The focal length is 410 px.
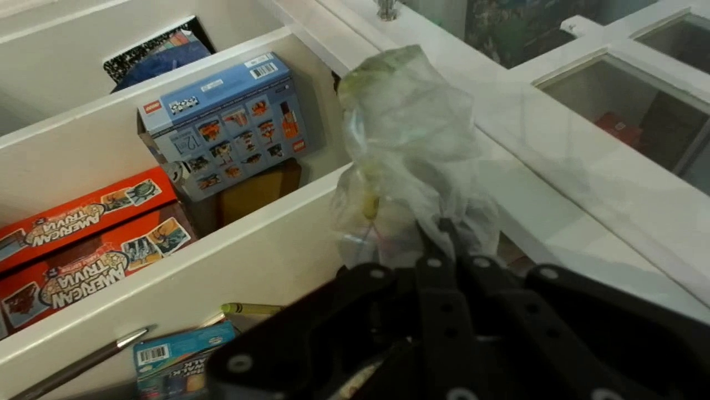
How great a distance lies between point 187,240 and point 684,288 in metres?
0.51

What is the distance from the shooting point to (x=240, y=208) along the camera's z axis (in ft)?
2.23

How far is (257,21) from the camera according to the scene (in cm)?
79.7

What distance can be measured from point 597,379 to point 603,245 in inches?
9.40

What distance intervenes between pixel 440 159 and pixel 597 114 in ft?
1.24

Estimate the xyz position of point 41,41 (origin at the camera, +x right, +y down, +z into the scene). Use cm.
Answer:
(-50.5, -25.5, 65.0)

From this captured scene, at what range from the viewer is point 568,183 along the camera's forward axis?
1.006 ft

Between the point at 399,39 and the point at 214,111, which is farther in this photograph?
the point at 214,111

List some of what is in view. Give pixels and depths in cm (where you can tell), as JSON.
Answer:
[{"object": "crumpled clear plastic bag", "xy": [410, 128]}, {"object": "yellow-green crayon", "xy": [252, 309], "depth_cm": 42.2}, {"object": "pen", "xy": [84, 361], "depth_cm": 34.2}, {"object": "teal chalk box", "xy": [183, 356], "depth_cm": 36.9}, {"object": "blue LEGO box", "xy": [222, 128], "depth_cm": 52.8}]

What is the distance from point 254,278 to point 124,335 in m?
0.12

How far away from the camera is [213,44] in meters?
0.79

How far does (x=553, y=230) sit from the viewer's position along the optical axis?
28.9 cm

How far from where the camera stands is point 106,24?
2.232 ft

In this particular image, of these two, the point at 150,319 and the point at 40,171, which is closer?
the point at 150,319

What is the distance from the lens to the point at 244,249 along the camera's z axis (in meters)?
0.36

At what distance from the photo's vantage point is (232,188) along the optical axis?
640 mm

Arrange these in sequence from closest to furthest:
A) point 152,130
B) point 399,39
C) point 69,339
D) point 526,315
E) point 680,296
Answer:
point 526,315 → point 680,296 → point 69,339 → point 399,39 → point 152,130

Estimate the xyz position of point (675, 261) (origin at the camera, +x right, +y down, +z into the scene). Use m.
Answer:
(0.201, 0.038, 0.258)
